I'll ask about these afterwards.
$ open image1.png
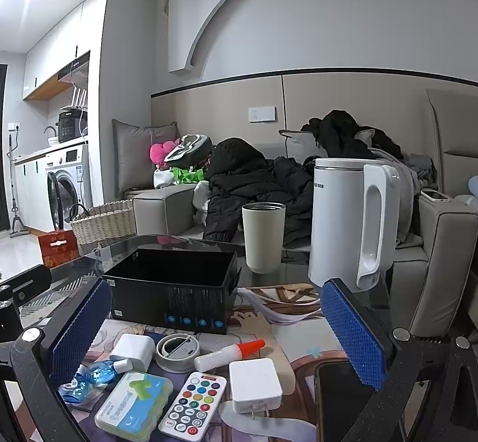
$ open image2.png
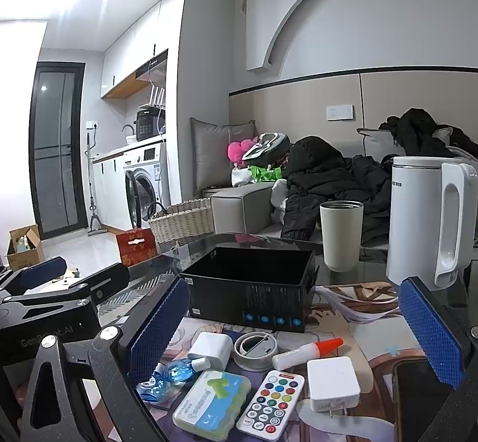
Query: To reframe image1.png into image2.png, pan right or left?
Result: left
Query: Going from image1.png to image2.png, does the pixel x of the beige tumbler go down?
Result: no
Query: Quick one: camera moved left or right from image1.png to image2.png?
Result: left
